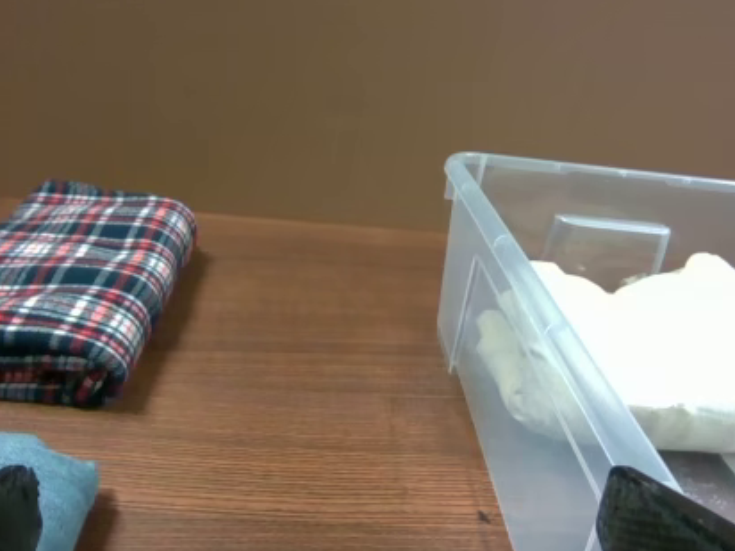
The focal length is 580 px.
Operator: From the camera, how far is the spot at x=491, y=118 in m?
Robot: ~0.590 m.
Operator: I want to know how far the spot at x=659, y=131 is from the camera. Measure in m.
Robot: ~0.612 m.
Operator: Given the spot at x=489, y=320 and the spot at x=366, y=25, return the one farther from the camera.
Robot: The spot at x=366, y=25.
Operator: Which is closer: the spot at x=370, y=505, the spot at x=605, y=70?
Robot: The spot at x=370, y=505.
